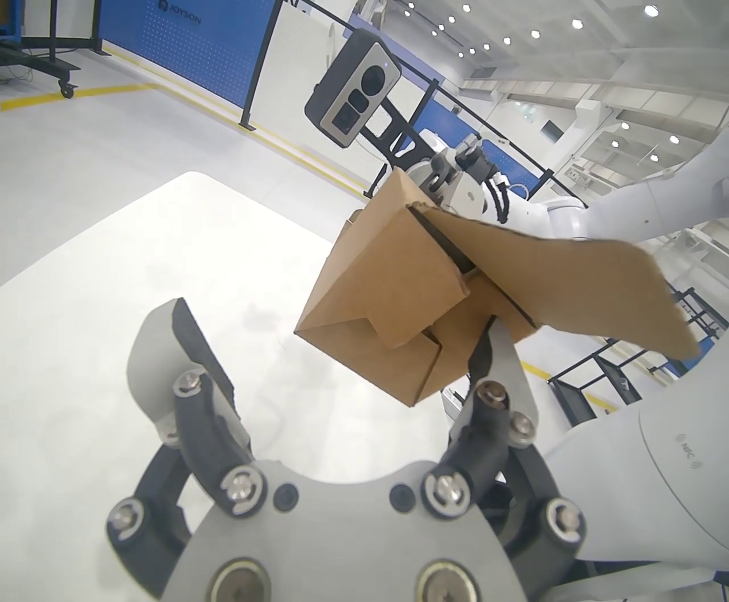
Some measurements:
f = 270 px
Along the optical axis, what's the offset from the carton at (x=386, y=285) to point (x=566, y=171)?

about 4.18 m

Please tell me the depth of point (x=101, y=180) as seen from the camera.

about 1.25 m

Camera-to-point (x=455, y=132) range?

about 2.46 m

Please report the distance between the lens and point (x=316, y=462).

about 0.30 m

Given 8 m, is point (x=608, y=151) nearer the camera than that?

yes

distance from point (x=101, y=180) to the carton at (x=386, y=285)?

about 1.77 m

If I'm looking through this camera, how far away is point (x=570, y=100)?

about 4.04 m

What's the distance to point (x=622, y=521) from the camera position?

about 0.30 m

